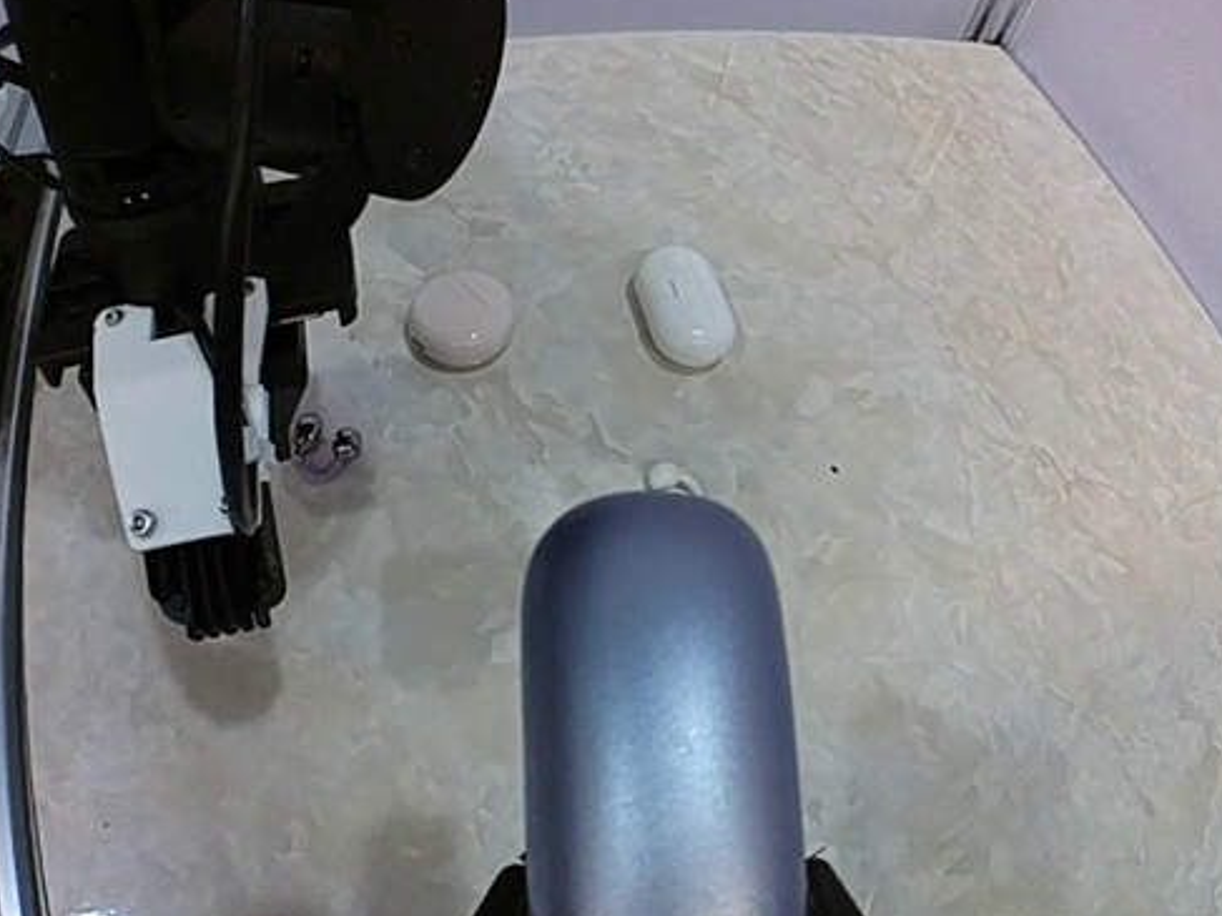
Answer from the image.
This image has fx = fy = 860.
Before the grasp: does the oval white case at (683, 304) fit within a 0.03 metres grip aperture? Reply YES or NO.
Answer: NO
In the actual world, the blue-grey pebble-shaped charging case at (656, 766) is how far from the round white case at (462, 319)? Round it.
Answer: 0.32 metres
